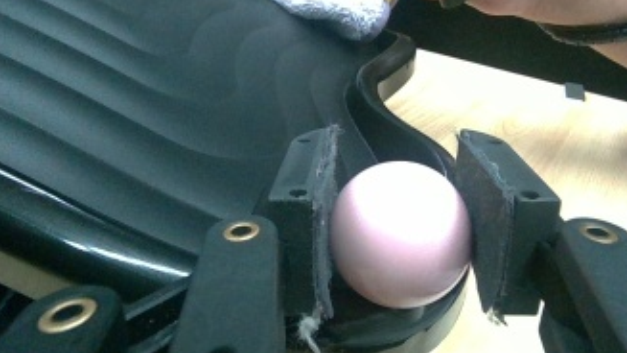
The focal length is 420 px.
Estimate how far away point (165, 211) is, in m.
0.155
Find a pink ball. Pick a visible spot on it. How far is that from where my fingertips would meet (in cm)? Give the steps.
Where the fingertips would meet: at (392, 179), depth ≈ 11.4 cm
Pink ball: at (397, 233), depth ≈ 8.6 cm
Forward = object depth - fingertip depth = 8.6 - 11.4 = -2.8 cm
Right of the fingertips ≈ -0.1 cm
Down from the fingertips ≈ 0.9 cm
Distance = √(forward² + right² + down²) = √((-2.8)² + (-0.1)² + 0.9²) = 2.9 cm
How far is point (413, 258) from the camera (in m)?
0.085
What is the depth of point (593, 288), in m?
0.057
